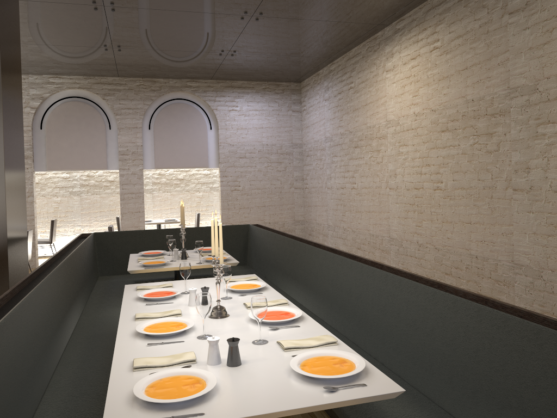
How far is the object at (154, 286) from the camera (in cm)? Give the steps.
Edge pixels: (136, 288), (172, 284)
True span: about 28.7 cm
Span in the image = sqrt((172 - 136)^2 + (288 - 284)^2) = 36 px
Focal length: about 480 px
Depth = focal length * true span / span in the image = 480 * 28.7 / 36 = 382.7 cm
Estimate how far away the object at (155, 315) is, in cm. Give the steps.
Edge pixels: (135, 317), (181, 312)
True span: about 29.1 cm
Span in the image = sqrt((181 - 135)^2 + (317 - 312)^2) = 46 px
Depth = focal length * true span / span in the image = 480 * 29.1 / 46 = 303.7 cm
